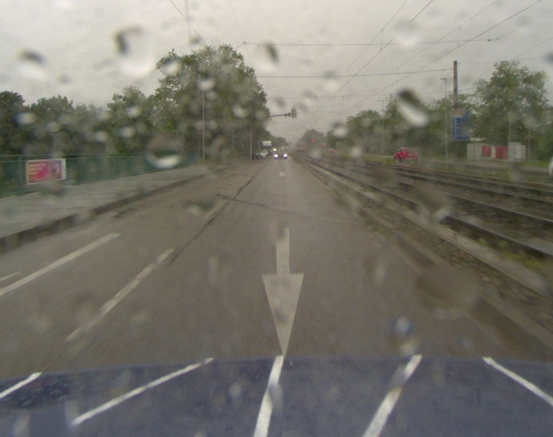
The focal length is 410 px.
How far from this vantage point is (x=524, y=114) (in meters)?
53.2

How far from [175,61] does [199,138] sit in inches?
433

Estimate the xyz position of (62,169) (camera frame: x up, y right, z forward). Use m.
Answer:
(1.91, -8.13, 15.40)

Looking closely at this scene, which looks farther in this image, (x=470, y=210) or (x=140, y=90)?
(x=140, y=90)

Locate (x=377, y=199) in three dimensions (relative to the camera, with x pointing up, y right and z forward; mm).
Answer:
(604, 2939, 11865)

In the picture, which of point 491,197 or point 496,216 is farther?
point 491,197

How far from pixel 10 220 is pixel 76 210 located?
1.78m

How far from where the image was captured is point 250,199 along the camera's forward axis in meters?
13.7

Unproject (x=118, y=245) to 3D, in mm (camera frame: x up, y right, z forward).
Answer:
(-457, -2851, 7546)

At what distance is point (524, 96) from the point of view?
56872 mm

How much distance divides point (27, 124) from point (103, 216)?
74662 millimetres

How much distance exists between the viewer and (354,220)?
9.40m

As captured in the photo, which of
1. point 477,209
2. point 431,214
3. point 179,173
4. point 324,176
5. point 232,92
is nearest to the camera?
point 431,214

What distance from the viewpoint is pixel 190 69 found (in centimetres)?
4683

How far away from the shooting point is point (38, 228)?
8.64 m

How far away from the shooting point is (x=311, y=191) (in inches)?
609

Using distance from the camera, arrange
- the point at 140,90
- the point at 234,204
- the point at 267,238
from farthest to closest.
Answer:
the point at 140,90 → the point at 234,204 → the point at 267,238

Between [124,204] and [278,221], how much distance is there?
18.8ft

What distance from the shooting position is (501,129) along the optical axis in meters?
54.8

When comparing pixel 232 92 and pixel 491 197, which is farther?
pixel 232 92

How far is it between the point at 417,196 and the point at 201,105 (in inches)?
1544

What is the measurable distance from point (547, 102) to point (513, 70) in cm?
640

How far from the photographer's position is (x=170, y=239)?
8.02 metres
